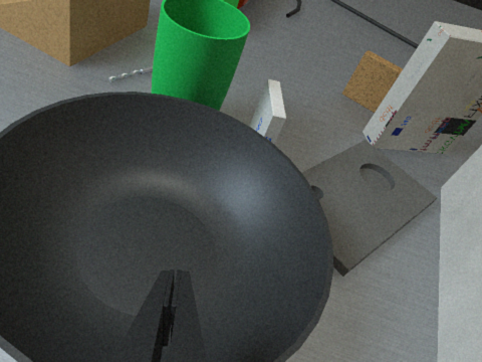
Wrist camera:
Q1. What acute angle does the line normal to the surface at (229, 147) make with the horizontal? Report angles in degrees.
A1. 36°

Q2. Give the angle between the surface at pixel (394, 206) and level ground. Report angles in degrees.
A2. 0°

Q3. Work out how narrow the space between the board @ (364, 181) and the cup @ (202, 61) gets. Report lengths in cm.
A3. 6.5 cm

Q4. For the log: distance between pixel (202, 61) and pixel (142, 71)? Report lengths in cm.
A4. 11.8 cm

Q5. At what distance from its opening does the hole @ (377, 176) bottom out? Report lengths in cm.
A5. 0.6 cm

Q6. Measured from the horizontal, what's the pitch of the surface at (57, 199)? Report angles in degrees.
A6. 35°

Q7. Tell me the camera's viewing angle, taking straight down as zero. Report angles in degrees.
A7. 47°

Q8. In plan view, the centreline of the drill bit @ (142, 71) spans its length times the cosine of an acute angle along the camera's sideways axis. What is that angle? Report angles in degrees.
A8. 45°

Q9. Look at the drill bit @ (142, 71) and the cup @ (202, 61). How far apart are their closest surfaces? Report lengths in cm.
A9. 4.3 cm

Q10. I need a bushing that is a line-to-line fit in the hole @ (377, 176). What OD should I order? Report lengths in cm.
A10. 3.0 cm

